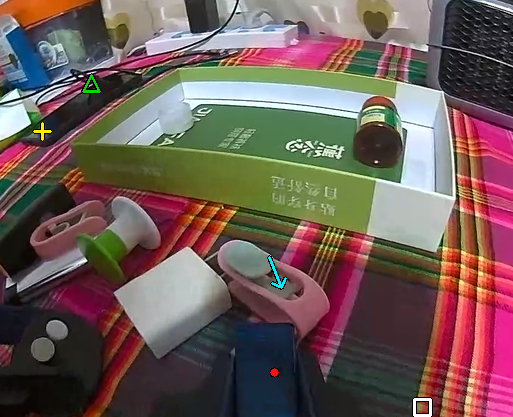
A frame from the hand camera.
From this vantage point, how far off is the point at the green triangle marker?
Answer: 42.2cm
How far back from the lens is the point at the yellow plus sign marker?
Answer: 33.7cm
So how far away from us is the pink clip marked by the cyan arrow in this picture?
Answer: 12.8cm
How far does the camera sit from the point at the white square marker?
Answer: 10.0cm
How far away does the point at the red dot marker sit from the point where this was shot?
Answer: 10.6cm
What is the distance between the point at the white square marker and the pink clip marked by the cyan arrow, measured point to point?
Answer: 7.1cm
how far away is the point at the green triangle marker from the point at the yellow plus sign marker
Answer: 12.0cm
